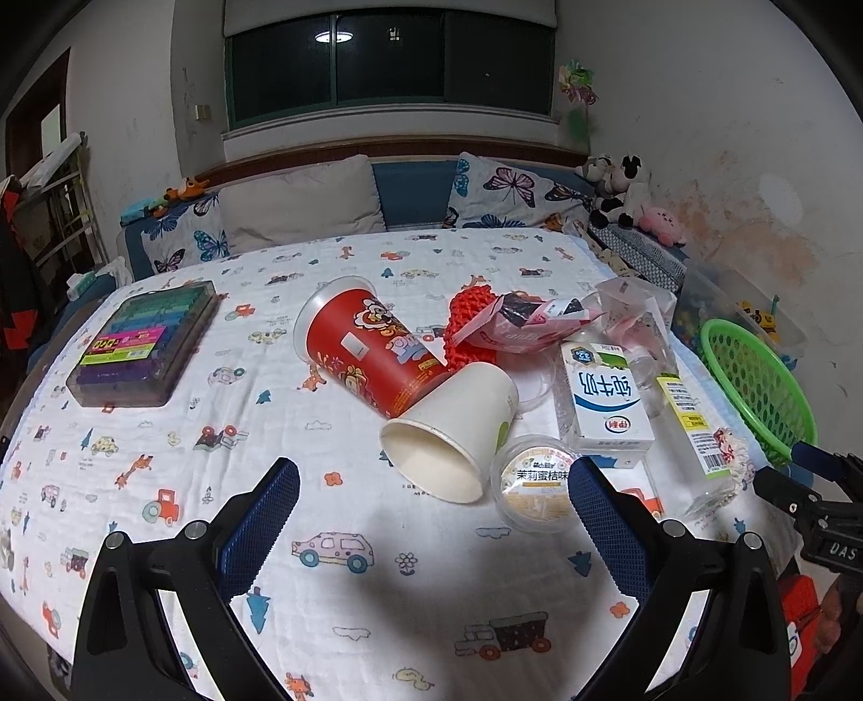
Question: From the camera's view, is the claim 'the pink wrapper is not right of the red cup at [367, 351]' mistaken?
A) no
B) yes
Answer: B)

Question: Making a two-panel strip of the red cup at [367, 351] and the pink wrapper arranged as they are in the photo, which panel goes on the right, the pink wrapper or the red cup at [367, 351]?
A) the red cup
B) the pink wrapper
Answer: B)

